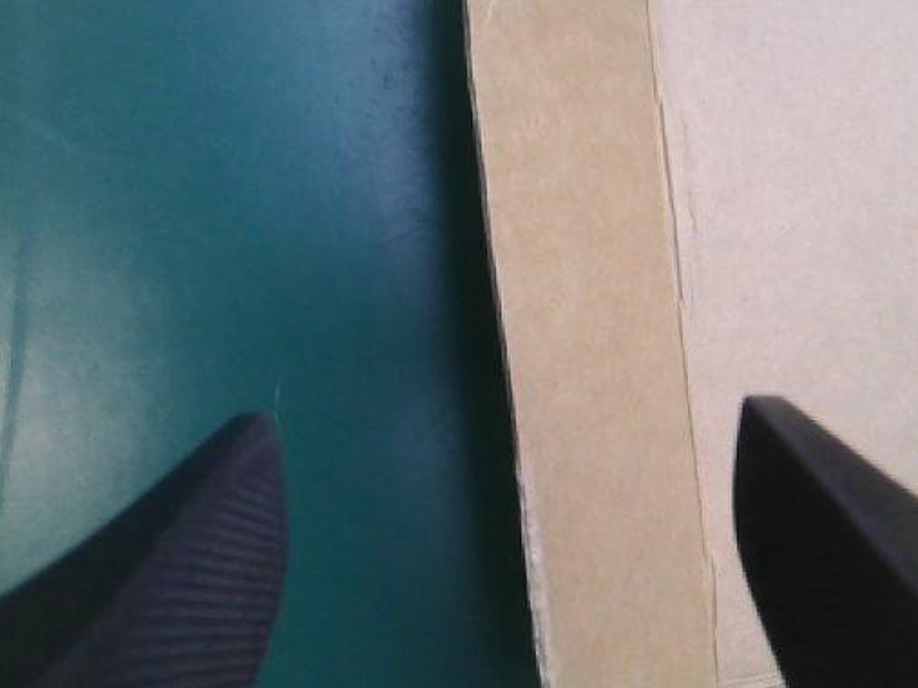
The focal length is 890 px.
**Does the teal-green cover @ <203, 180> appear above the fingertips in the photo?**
yes

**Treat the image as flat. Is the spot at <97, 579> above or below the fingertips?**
below

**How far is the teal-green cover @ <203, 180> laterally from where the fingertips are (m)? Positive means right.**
-0.085

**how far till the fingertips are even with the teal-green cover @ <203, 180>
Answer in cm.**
14.5

